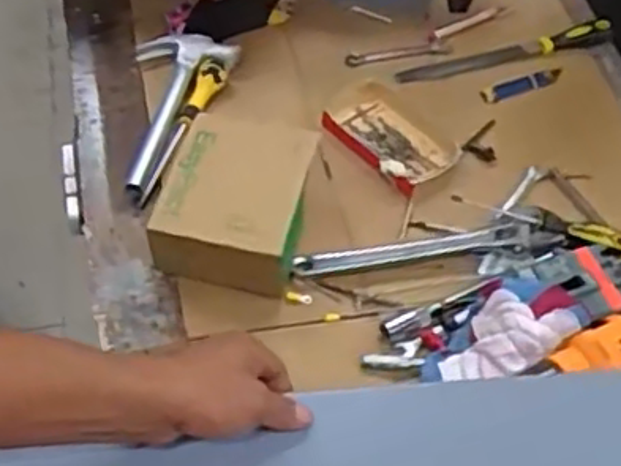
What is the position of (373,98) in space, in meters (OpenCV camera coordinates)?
(0.078, -0.167, 1.136)

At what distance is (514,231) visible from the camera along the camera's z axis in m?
1.00

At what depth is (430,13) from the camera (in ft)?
4.13

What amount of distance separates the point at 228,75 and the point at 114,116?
15.1cm

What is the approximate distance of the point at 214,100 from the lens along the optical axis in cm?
112.1

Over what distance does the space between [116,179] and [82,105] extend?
0.12m

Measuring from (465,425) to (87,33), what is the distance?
80.5 centimetres

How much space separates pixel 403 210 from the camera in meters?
1.03

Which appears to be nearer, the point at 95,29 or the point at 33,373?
the point at 33,373

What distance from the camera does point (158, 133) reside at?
1.07 m

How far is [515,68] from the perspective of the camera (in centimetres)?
118.5

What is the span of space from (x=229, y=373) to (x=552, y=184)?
610 millimetres

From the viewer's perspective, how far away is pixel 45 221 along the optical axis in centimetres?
214.1

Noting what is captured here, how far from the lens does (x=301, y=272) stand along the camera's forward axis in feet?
3.19

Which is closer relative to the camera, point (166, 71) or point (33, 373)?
point (33, 373)

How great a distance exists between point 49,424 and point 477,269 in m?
0.57

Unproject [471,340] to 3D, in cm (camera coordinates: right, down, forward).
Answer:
(15.7, 10.5, 91.3)

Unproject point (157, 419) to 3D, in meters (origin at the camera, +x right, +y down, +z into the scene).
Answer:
(-0.094, 0.114, 0.558)

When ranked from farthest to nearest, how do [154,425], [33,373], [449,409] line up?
[449,409]
[154,425]
[33,373]

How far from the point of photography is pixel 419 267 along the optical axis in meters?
1.00

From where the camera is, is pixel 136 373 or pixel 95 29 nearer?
pixel 136 373

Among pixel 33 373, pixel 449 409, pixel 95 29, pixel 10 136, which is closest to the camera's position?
pixel 33 373

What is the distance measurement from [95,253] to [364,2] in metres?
0.56
